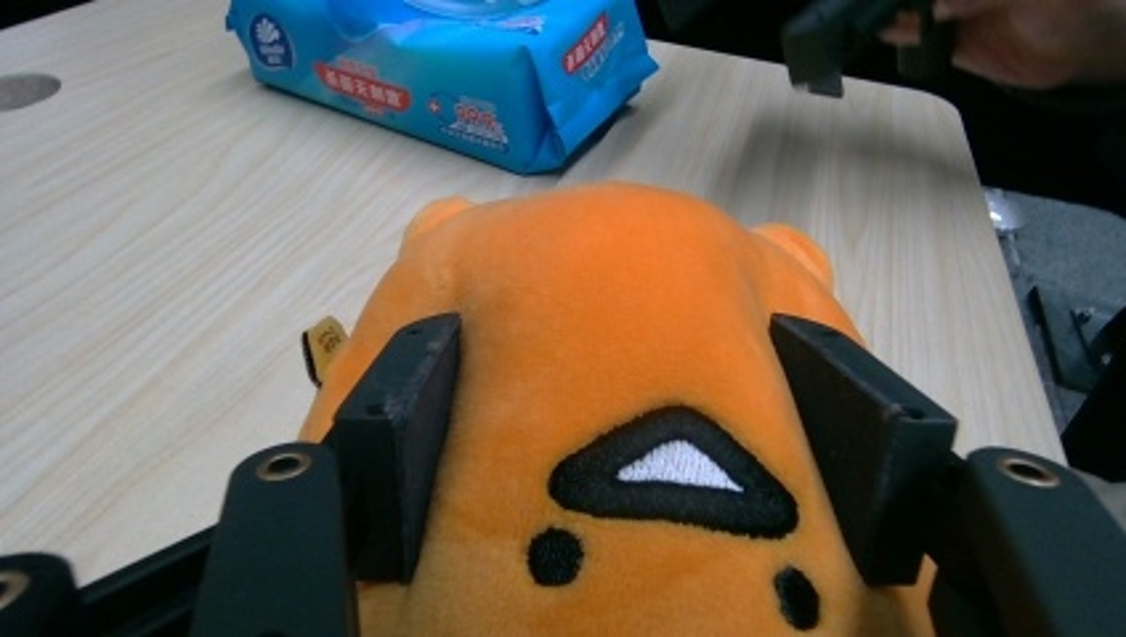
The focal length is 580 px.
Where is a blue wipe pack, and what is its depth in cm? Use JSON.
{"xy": [497, 78], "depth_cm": 25.0}
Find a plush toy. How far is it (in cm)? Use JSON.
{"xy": [630, 521], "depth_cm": 7.3}
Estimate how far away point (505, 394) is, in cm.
8.5
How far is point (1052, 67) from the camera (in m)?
0.257
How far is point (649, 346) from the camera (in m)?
0.084
